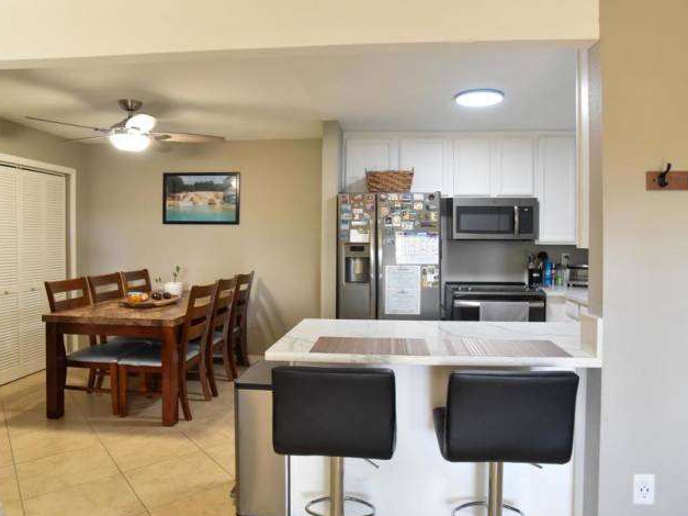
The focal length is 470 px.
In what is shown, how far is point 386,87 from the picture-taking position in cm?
309

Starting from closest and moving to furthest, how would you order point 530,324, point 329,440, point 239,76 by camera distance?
point 329,440 → point 530,324 → point 239,76

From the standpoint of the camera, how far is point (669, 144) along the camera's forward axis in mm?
1774

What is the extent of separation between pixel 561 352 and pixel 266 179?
3555 millimetres

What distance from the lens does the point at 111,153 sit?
488 cm

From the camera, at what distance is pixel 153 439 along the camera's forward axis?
9.84 ft

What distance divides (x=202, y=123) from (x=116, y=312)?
184 centimetres

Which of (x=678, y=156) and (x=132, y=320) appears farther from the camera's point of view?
(x=132, y=320)

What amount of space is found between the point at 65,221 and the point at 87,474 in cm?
305

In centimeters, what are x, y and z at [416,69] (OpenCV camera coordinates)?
(43, -111, 278)

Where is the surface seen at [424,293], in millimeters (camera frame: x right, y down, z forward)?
(642, 287, 3799)

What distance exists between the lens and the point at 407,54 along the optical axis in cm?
254

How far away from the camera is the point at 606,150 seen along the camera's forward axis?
1.78m

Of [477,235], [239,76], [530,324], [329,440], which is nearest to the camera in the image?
[329,440]

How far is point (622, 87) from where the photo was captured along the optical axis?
1773 millimetres

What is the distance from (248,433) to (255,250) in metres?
2.90

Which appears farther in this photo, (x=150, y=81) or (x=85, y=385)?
(x=85, y=385)

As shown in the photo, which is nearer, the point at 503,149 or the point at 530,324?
the point at 530,324

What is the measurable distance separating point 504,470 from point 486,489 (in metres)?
0.12

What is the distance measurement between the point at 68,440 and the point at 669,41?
3774mm

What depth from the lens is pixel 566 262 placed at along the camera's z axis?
445cm

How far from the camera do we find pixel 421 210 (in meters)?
3.76

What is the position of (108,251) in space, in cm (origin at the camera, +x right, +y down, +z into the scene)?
(-253, -7, 493)
